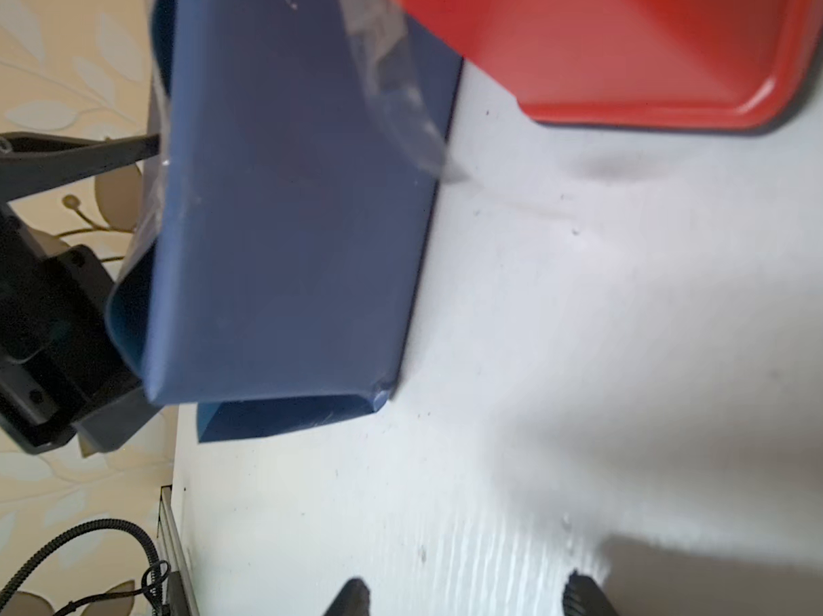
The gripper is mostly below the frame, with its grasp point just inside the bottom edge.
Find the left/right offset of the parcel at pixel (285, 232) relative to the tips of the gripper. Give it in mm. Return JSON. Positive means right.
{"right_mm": -49}

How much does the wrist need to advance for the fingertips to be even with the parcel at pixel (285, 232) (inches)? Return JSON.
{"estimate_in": 2.5}

